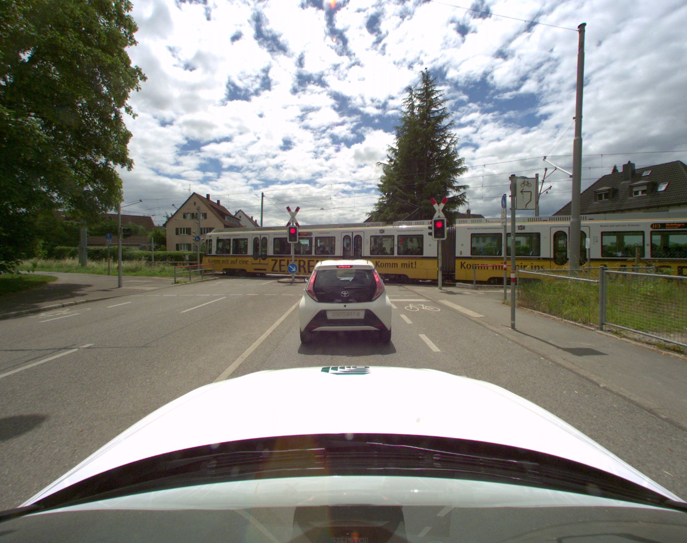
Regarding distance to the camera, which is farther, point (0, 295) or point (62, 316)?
point (0, 295)

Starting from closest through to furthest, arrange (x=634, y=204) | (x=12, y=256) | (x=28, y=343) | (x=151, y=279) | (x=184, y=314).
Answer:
(x=28, y=343) → (x=184, y=314) → (x=12, y=256) → (x=151, y=279) → (x=634, y=204)

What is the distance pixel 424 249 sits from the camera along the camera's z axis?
16.8 meters

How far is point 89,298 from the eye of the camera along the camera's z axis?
10.9 m

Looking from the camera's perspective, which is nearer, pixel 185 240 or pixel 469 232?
pixel 469 232

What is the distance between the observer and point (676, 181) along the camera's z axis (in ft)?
93.4

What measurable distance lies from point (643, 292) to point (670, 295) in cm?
126

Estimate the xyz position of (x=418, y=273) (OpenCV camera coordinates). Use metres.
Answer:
(4.30, 0.11, 17.03)

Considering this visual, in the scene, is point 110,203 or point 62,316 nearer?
point 62,316

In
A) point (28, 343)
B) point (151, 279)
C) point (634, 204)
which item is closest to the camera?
point (28, 343)

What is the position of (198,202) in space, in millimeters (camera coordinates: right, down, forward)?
(-26416, -12549, 53096)

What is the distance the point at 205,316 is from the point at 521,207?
25.6 feet

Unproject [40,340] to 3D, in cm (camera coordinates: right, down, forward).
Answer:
(-578, 129, 569)

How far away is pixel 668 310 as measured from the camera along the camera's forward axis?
699 cm

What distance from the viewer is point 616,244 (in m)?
15.5

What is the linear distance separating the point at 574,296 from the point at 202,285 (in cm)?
1627

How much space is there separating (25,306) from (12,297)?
2799 mm

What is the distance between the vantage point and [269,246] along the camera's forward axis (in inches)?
842

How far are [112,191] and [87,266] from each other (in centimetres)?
1336

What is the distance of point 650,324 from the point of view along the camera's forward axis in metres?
5.78

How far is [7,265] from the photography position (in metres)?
12.9

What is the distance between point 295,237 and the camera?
17.1 m

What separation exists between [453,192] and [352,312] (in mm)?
26345
